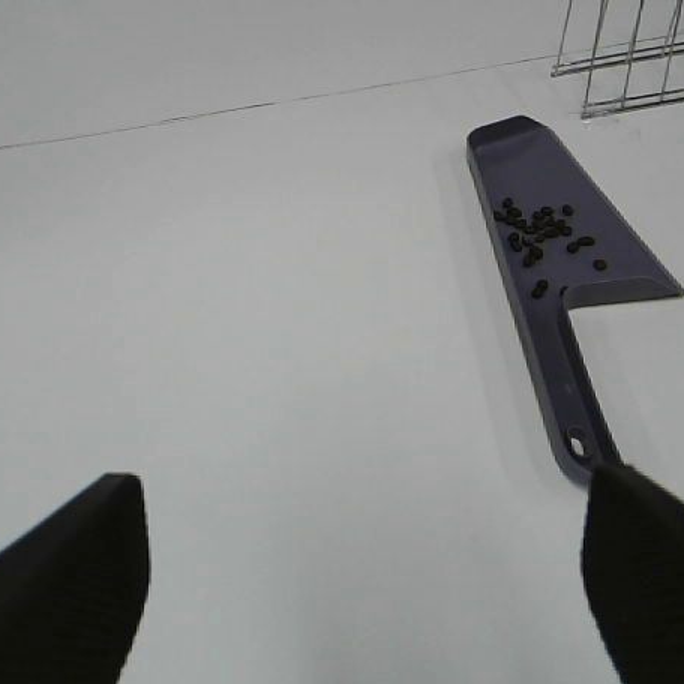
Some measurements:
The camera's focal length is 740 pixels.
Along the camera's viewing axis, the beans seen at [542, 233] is 507 millimeters out.
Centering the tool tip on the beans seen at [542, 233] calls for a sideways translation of 129 millimeters right.
